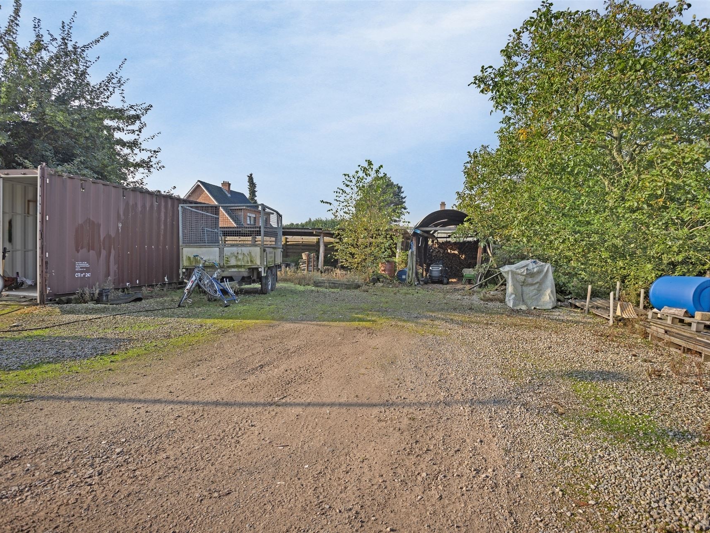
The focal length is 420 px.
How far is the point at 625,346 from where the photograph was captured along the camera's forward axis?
699cm

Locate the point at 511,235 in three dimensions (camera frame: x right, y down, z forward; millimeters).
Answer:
(4841, -943, 12912)

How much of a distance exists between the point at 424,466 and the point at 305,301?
8770 millimetres

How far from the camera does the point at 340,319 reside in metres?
8.85

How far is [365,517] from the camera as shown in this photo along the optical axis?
2.39 metres

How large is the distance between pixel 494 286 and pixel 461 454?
13.4m

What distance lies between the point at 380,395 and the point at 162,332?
4.30 meters

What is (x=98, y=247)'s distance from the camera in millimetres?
10160

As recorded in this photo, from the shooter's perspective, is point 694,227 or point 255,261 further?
point 255,261

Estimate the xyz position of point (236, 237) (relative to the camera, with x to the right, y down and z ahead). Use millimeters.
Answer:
(-3461, -849, 12608)

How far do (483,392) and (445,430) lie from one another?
45.0 inches

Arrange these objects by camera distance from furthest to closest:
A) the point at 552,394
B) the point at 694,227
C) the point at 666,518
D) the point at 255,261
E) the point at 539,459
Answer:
the point at 255,261, the point at 694,227, the point at 552,394, the point at 539,459, the point at 666,518

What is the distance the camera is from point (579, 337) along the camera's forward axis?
7.73 m

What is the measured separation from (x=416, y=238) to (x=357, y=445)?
56.8ft

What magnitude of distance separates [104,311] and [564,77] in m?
11.5

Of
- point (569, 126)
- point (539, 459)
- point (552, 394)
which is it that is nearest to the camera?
point (539, 459)

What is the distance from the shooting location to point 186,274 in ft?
36.6

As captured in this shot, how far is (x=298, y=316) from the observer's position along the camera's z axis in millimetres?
9031

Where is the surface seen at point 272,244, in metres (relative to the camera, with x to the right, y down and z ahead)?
(-2.47, -0.65, 12.81)

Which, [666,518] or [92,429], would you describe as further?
[92,429]

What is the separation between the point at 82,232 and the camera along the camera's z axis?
967 centimetres

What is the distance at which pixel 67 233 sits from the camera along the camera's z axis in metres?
9.29

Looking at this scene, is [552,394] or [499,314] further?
[499,314]
